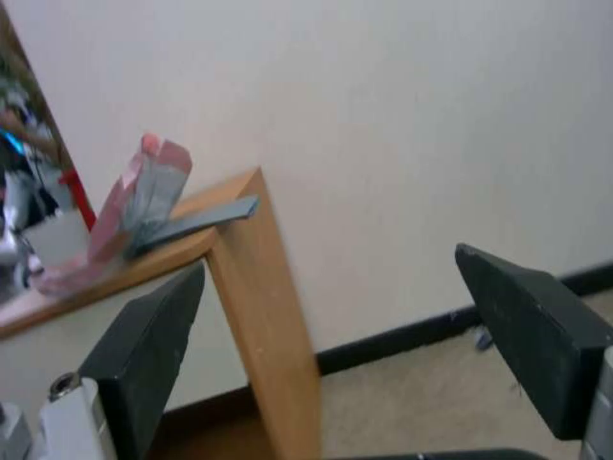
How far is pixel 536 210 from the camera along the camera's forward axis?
708 millimetres

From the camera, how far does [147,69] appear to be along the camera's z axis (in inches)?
25.42

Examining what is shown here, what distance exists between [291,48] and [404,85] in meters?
0.239

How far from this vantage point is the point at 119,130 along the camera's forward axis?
682 millimetres

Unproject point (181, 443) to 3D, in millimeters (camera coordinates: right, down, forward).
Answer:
(-293, 368, 715)

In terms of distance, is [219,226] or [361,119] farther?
[361,119]

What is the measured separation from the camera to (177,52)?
2.080 ft

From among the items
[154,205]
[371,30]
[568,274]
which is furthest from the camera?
[568,274]

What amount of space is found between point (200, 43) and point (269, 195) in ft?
0.903

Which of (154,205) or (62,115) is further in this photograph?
(62,115)

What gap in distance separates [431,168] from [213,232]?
499mm

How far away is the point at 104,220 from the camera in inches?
14.67

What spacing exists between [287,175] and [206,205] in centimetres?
20.3

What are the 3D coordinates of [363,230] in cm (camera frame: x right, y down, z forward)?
(13.0, -0.1, 73.0)

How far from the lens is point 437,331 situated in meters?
0.806

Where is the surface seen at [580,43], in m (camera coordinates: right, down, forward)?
(0.542, -0.280, 0.611)

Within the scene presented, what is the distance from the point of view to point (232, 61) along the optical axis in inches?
24.99

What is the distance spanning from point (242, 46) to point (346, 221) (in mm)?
358

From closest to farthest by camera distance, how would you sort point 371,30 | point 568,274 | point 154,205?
1. point 154,205
2. point 371,30
3. point 568,274

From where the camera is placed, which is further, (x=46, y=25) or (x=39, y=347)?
(x=46, y=25)

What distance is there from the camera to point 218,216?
0.428 m

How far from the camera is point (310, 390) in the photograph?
2.302 ft

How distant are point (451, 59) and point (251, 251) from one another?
49.0 cm
